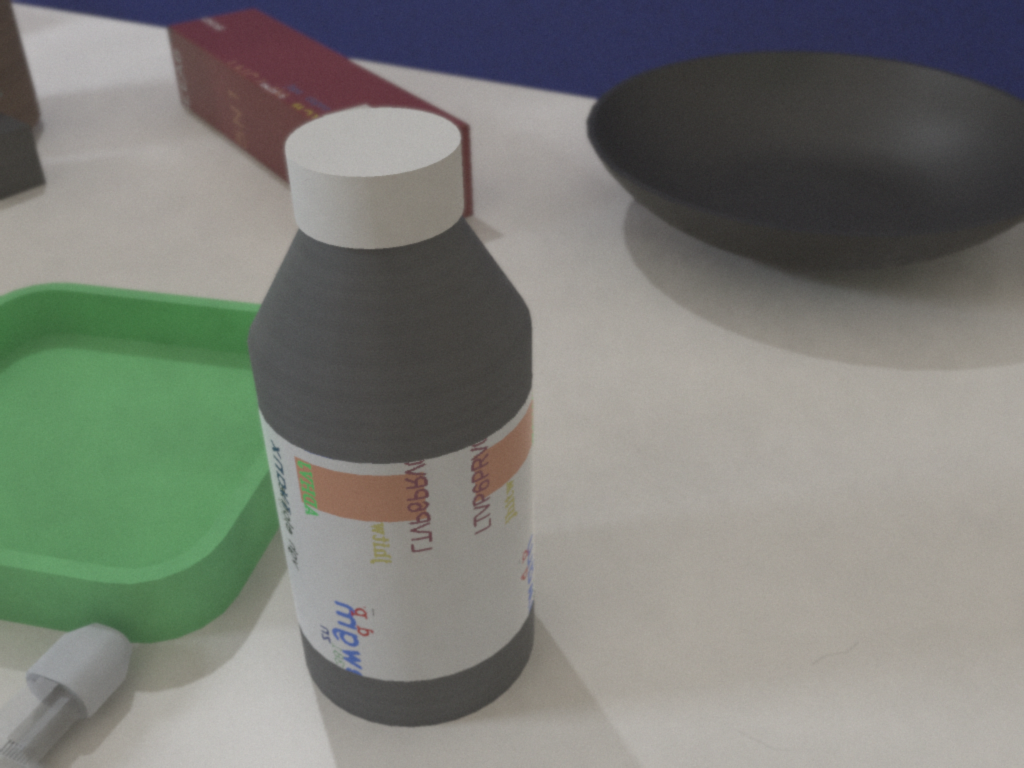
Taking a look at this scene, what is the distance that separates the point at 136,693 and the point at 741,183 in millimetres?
307

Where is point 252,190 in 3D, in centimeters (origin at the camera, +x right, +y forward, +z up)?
(-10.8, 46.0, 8.0)

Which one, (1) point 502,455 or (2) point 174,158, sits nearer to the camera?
(1) point 502,455

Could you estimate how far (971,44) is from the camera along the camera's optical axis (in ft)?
2.092

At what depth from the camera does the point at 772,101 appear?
0.480m

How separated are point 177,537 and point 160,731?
0.192 feet

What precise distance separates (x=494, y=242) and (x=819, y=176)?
140mm

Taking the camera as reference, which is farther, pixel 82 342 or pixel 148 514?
pixel 82 342

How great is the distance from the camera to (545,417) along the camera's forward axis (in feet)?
1.076

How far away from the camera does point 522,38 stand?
0.768 metres

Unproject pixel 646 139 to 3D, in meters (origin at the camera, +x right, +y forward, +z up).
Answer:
(0.055, 0.451, 0.100)

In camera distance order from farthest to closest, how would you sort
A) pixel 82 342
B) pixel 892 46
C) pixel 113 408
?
pixel 892 46 → pixel 82 342 → pixel 113 408

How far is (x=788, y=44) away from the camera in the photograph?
0.686 metres

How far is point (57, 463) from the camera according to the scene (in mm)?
309

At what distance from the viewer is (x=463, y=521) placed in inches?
8.21

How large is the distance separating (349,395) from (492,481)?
0.035m

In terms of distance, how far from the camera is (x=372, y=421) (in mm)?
191

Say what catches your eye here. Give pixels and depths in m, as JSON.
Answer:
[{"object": "tray", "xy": [128, 459], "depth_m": 0.310}, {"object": "bottle", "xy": [398, 425], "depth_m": 0.191}]
